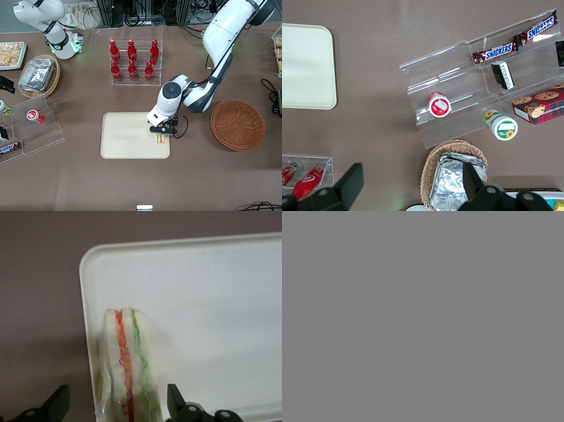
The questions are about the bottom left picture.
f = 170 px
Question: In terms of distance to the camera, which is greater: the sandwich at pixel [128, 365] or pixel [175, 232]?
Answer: It's pixel [175, 232].

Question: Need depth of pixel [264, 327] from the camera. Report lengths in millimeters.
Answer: 252 millimeters.

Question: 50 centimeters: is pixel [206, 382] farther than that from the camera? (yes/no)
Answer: No.

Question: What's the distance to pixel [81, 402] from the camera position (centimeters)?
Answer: Somewhere near 23.6 centimeters.

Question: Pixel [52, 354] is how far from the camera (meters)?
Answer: 0.233 meters or so.

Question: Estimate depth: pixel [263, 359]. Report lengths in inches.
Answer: Somewhere near 9.9 inches.

